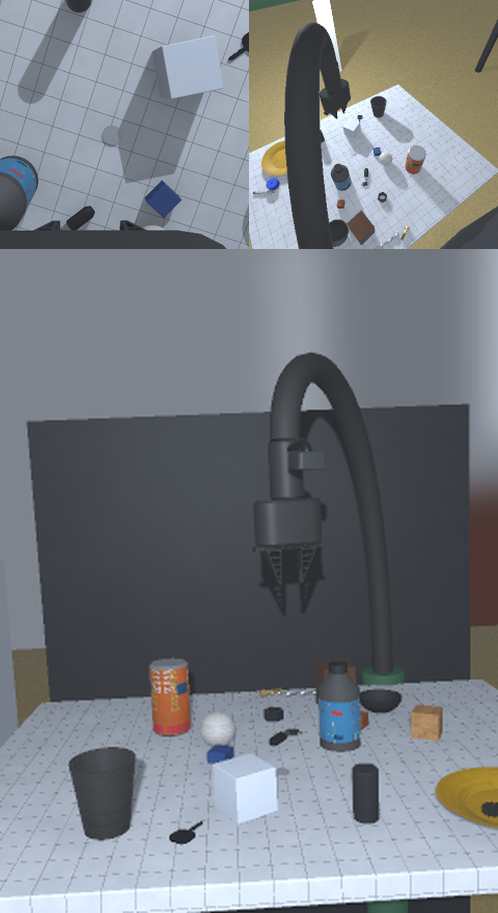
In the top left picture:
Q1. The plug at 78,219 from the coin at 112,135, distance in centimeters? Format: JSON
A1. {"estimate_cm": 11.6}

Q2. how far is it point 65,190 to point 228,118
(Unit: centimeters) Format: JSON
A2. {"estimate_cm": 22.9}

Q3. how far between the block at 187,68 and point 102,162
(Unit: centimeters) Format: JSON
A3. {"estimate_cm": 16.0}

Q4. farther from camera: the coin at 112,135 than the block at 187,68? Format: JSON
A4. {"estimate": true}

